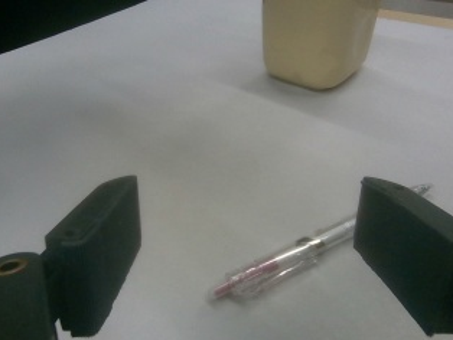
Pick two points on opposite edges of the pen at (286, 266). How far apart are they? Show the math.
True size ≈ 1.5 cm
Endpoints: (278, 250), (291, 276)
Apparent size = √((291 − 278)² + (276 − 250)²) = 29 px
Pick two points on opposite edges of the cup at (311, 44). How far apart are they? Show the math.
True size ≈ 9.8 cm
Endpoints: (263, 44), (370, 44)
Apparent size = 370 − 263 = 107 px
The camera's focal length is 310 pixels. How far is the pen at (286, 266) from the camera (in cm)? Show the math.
Distance = focal length × true size / apparent size = 310 × 1.5 / 29 = 16.0 cm
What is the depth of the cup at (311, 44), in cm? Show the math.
Distance = focal length × true size / apparent size = 310 × 9.8 / 107 = 28.4 cm
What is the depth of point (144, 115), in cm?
29.2
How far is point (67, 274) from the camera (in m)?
0.066
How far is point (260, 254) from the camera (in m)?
0.177
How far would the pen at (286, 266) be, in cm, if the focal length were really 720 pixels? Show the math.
Distance = focal length × true size / apparent size = 720 × 1.5 / 29 = 37.2 cm
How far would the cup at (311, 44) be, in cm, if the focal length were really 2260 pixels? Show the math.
Distance = focal length × true size / apparent size = 2260 × 9.8 / 107 = 207.0 cm
